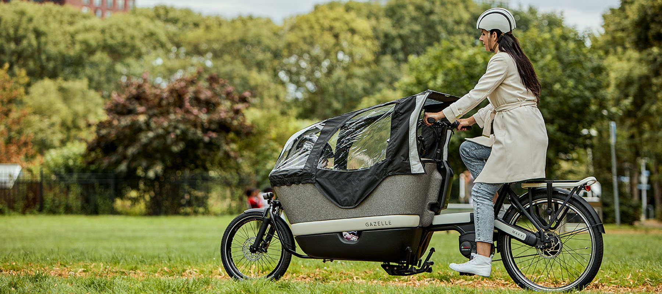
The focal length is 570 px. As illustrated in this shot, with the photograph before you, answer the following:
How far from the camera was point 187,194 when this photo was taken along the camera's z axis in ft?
73.1

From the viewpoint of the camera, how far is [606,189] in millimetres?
28875

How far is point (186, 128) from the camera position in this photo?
69.1 feet

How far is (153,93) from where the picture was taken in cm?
2172

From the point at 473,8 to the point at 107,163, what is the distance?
33102 mm

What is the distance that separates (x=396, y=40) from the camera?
4697 centimetres

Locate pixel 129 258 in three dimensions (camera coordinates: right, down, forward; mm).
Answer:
(-2452, 1361, 6980)

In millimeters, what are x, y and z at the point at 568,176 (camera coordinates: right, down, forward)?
(11905, 1503, 28797)

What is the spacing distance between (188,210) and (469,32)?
24.3 metres

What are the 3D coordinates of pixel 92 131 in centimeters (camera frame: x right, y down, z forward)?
(-1306, -88, 3144)

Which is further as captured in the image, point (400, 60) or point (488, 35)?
point (400, 60)

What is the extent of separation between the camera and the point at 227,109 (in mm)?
22500

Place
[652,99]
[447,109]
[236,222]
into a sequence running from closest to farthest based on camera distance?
[447,109]
[236,222]
[652,99]

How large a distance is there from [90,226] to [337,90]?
28.1m

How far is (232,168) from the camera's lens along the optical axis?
24.2 m

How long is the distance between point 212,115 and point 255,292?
18.0 meters

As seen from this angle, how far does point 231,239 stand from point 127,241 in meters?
7.72

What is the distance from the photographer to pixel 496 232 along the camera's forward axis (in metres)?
4.56

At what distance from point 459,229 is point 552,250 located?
2.28 feet

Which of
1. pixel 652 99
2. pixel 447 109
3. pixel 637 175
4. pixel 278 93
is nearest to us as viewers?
pixel 447 109

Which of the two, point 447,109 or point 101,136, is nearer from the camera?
point 447,109

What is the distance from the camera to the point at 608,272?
18.2 ft

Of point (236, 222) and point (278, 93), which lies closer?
point (236, 222)
